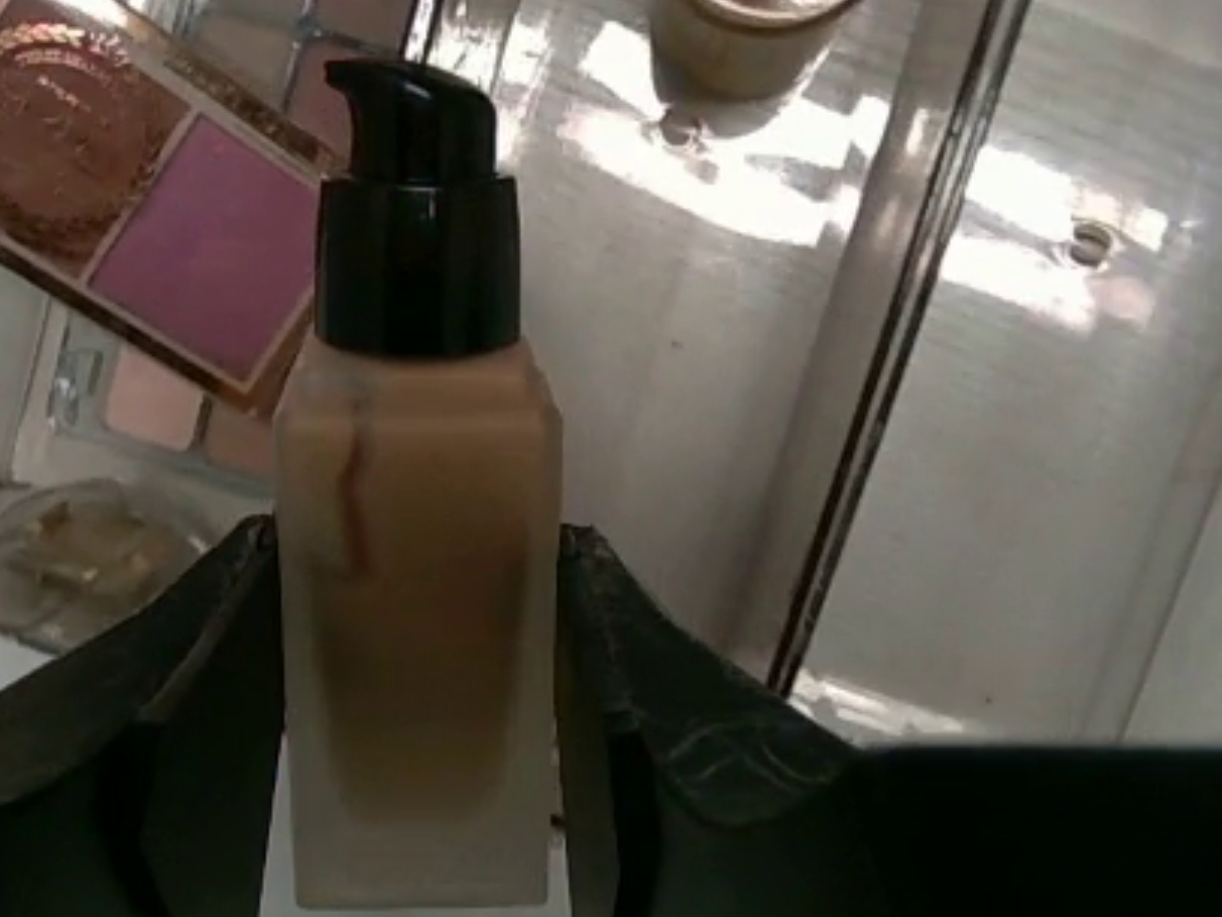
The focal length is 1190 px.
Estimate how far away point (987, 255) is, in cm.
22.4
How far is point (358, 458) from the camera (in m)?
0.122
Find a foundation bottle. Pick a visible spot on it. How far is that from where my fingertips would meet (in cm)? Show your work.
Where the fingertips would meet: pixel (424, 548), depth ≈ 14.9 cm
Foundation bottle: pixel (418, 434), depth ≈ 12.2 cm
Forward = object depth − fingertip depth = 12.2 − 14.9 = -2.7 cm
Right of the fingertips ≈ 0.0 cm
Down from the fingertips ≈ -1.5 cm
Straight-line distance = √(forward² + right² + down²) = √((-2.7)² + 0.0² + (-1.5)²) = 3.1 cm
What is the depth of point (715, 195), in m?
0.230
